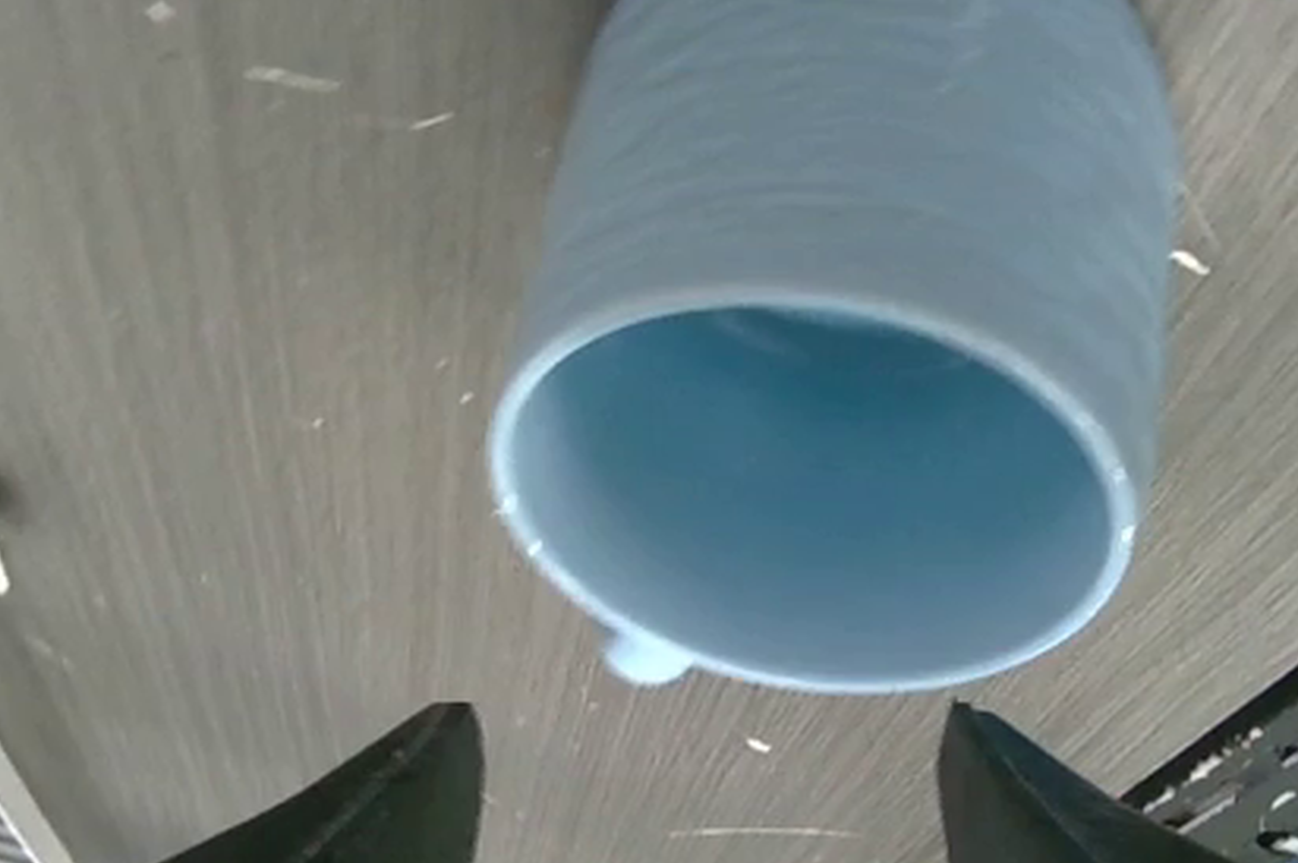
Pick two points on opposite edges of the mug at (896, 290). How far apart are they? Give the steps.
True size: about 8.4 cm
Opposite edges: (539, 264), (1165, 310)
Apparent size = sqrt((1165 - 539)^2 + (310 - 264)^2) = 628 px
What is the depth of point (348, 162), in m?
0.246
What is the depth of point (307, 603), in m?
0.397
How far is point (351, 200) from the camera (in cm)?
25.4
